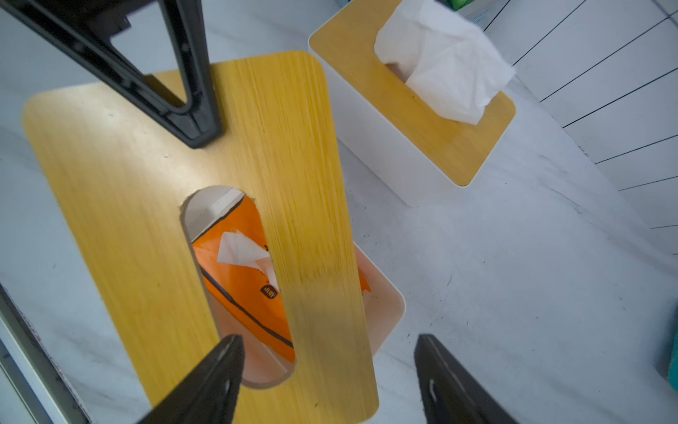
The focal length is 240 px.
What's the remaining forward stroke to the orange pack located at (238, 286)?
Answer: roughly 3.2 in
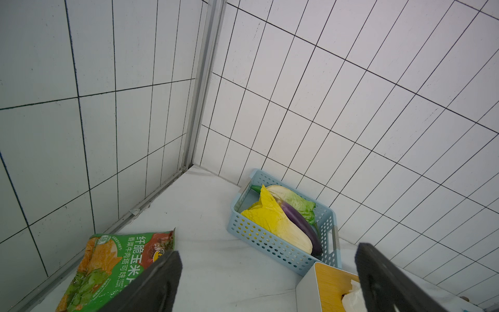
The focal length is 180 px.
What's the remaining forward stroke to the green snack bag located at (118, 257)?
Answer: roughly 5.3 in
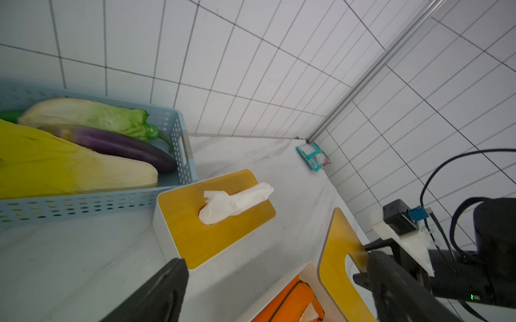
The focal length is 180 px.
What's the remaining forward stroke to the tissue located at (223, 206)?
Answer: roughly 6.7 in
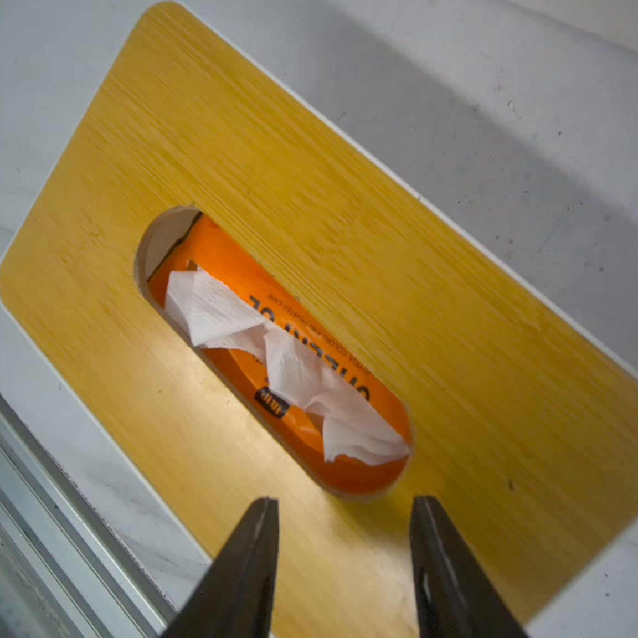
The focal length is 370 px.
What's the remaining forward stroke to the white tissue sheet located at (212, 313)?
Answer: roughly 1.9 in
